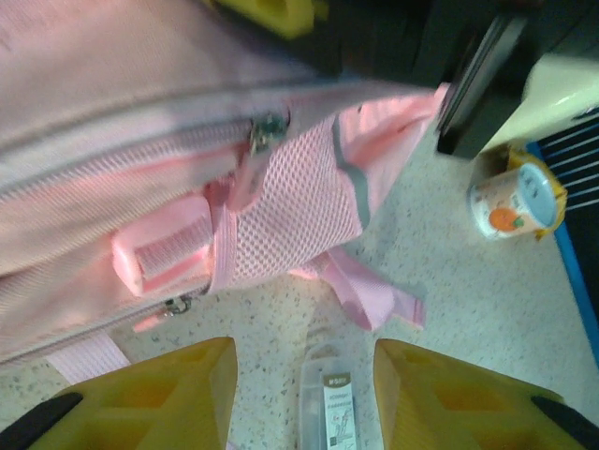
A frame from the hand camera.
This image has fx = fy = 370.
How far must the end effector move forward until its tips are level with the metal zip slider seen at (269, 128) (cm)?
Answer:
I'd say 4 centimetres.
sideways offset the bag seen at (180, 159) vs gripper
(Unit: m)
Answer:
About 0.03 metres left.
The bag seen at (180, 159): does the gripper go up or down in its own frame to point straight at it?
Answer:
You'd move up.
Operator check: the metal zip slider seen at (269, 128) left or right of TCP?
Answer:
Should be left.
